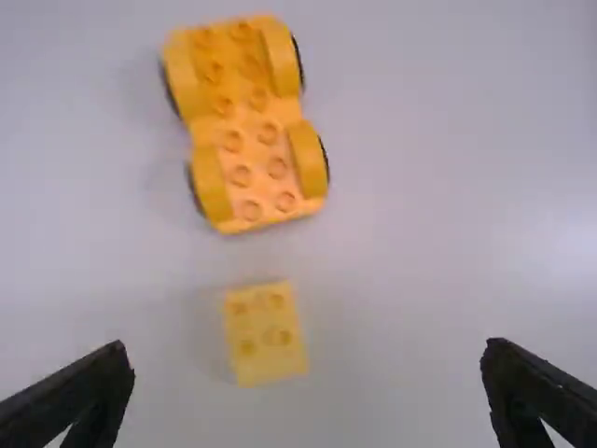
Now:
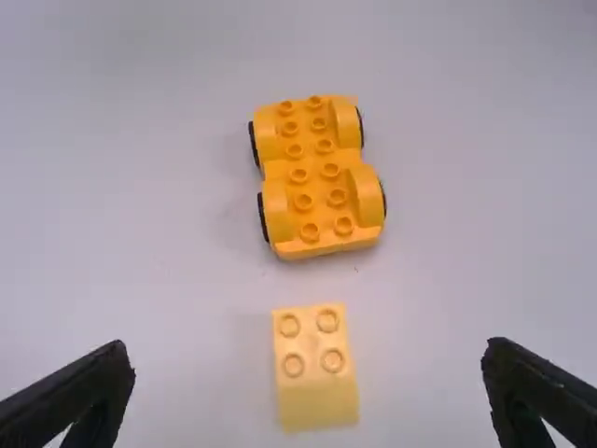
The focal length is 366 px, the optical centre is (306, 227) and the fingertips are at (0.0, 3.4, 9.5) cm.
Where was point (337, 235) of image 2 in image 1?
[279, 211]
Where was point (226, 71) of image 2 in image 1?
out of view
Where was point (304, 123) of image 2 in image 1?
[231, 64]
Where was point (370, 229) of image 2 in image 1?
[314, 201]
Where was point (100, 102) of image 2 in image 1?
out of view
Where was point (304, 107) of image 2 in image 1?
[229, 39]
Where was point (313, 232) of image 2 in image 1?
[255, 210]
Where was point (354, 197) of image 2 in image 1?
[296, 167]
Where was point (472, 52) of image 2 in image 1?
out of view
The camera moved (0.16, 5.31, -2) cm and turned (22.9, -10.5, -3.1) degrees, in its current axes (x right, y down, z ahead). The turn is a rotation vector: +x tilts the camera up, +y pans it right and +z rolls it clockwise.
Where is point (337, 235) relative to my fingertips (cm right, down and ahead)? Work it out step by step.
Same point in image 1: (279, 211)
Lens distortion: small
Without the rotation = (279, 211) rotated by (-22.9, 10.5, 3.1) degrees = (344, 364)
Shift in y = 364 − 235 = 129 px
Pixels from centre = 364 − 227 = 137 px
Depth = (focal length × move down − pixels from centre × move ahead) / shift = (366 × 5.31 − 137 × (-2)) / 129 = (1943.46 − (-274)) / 129 = 2217.46 / 129 = 17.2 cm
Right of the camera = (x − centre x) × depth / focal length = (337 − 306) × 17.2 / 366 = 1.5 cm
Down from the camera = (y − centre y) × depth / focal length = (235 − 227) × 17.2 / 366 = 0.4 cm
From the fingertips = (right, down, depth) − fingertips = (1.5, 0.4, 17.2) − (0.0, 3.4, 9.5) = (1.5, -3.0, 7.7) cm
Between the fingers? no
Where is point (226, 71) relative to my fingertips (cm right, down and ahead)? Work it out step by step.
Same point in image 1: out of view, so can't triangulate
Depth ≈ 25.5 cm
Right of the camera ≈ -5.7 cm
Down from the camera ≈ -11.0 cm
From the fingertips = (right, down, depth) − fingertips = (-5.7, -11.0, 25.5) − (0.0, 3.4, 9.5) = (-5.7, -14.4, 16.0) cm
Between the fingers? no
